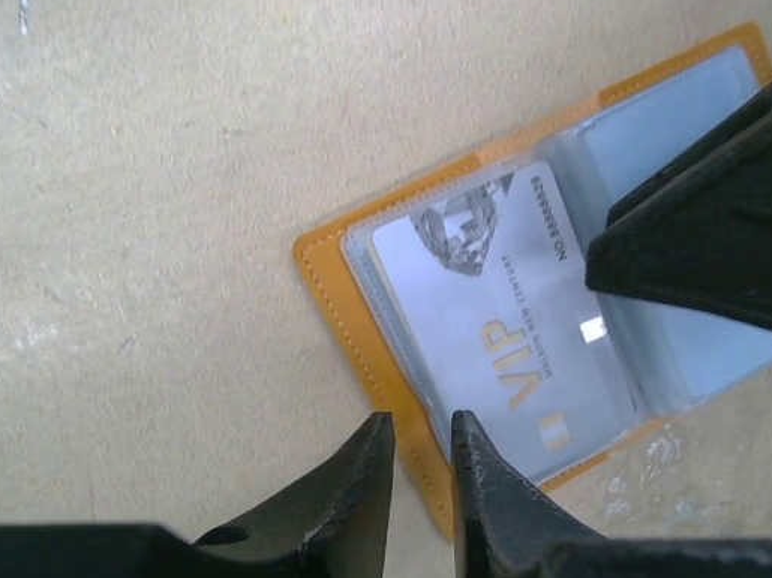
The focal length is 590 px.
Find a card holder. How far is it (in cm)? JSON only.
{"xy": [454, 300], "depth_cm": 16.3}
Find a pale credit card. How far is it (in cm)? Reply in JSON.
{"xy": [481, 265], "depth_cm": 16.3}
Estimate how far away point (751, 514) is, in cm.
20.7
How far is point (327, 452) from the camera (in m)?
0.170
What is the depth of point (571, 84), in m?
0.173
